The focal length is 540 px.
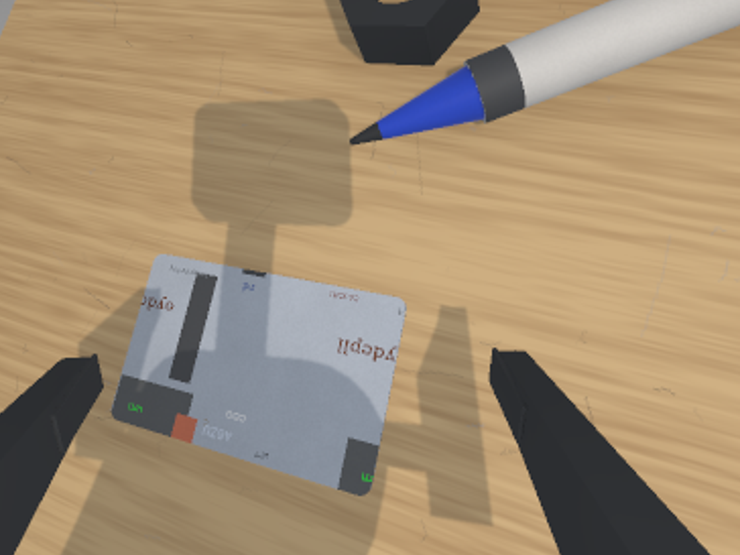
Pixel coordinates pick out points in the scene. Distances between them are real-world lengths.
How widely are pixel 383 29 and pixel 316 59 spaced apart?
3.3 cm

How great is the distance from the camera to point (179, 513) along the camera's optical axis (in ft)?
0.518

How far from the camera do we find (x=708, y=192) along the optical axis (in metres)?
0.141

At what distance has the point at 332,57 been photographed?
174mm

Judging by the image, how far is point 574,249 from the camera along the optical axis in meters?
0.146

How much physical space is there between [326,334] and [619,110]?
0.338ft

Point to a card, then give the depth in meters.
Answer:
(263,368), 0.159 meters

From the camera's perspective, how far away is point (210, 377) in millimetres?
162

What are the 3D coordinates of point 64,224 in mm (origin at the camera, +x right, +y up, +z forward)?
(-110, 19, 187)

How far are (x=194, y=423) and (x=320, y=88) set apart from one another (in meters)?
0.113

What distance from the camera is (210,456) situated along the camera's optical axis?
0.159 meters

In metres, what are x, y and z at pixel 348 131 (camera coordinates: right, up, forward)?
(-0.007, 0.047, 0.168)

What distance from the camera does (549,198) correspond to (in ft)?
0.491

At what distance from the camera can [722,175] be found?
14.1cm

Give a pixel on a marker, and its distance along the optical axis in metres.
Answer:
(625, 31), 0.135 metres
